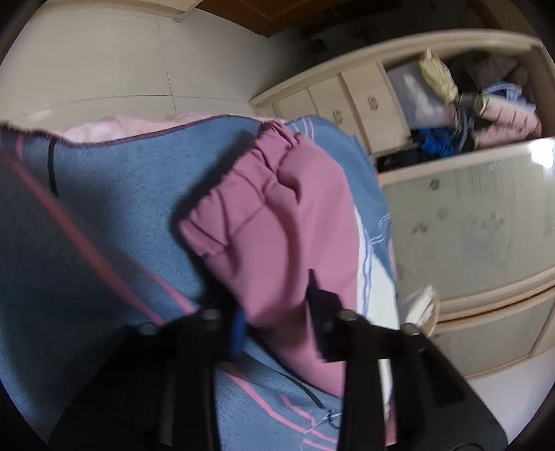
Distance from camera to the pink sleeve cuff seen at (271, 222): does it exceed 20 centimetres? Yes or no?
No
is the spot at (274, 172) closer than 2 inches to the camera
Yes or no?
No
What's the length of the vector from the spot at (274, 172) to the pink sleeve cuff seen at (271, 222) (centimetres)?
Approximately 2.9 centimetres
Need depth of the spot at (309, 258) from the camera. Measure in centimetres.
Approximately 11.1 centimetres
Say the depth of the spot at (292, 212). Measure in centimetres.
Approximately 10.5 centimetres
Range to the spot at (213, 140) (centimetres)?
Approximately 13.2 centimetres
